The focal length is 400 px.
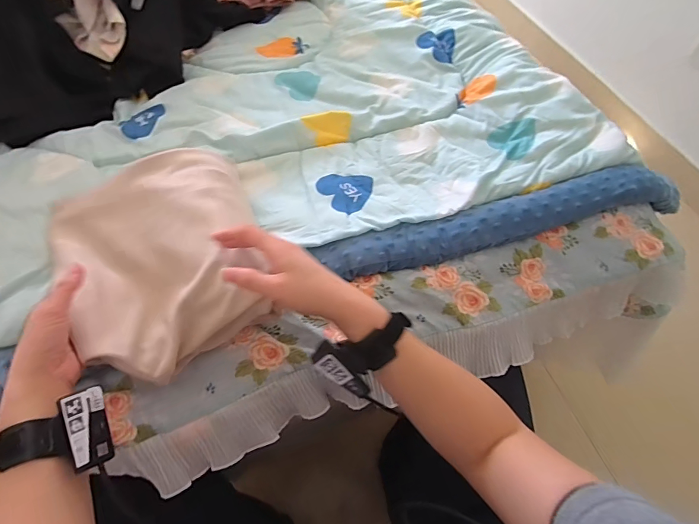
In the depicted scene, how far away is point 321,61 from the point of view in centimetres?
77.0

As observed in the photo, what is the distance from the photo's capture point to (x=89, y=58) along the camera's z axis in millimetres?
718

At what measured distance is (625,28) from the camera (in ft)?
4.763

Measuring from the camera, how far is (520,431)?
401 millimetres

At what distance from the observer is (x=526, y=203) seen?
0.587m

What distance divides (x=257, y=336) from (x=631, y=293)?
57.6cm

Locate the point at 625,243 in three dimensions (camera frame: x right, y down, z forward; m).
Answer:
(0.413, -0.027, 0.614)

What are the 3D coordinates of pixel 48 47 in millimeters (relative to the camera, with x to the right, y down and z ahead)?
(-518, -368, 679)

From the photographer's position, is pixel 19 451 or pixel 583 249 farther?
pixel 583 249

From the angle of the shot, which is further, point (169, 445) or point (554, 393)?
point (554, 393)

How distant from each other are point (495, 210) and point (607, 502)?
38.2 cm

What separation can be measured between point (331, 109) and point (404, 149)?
0.491 feet

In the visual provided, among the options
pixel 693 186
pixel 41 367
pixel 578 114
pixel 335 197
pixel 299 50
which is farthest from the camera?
pixel 693 186

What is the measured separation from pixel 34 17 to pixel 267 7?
0.422 meters

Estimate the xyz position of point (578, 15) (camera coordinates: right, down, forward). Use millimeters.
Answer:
(947, -1023, 1686)

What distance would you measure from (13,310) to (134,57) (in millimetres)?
511

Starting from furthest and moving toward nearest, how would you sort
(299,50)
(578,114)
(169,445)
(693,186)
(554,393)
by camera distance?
1. (693,186)
2. (554,393)
3. (299,50)
4. (578,114)
5. (169,445)

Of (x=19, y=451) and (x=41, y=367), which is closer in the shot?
(x=19, y=451)

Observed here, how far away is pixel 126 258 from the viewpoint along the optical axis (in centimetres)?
49.7

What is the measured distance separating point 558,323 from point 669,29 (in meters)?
1.270

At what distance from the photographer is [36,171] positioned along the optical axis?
0.615 metres

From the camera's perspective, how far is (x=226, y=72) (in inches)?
29.86

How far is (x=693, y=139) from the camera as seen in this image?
132.8 centimetres
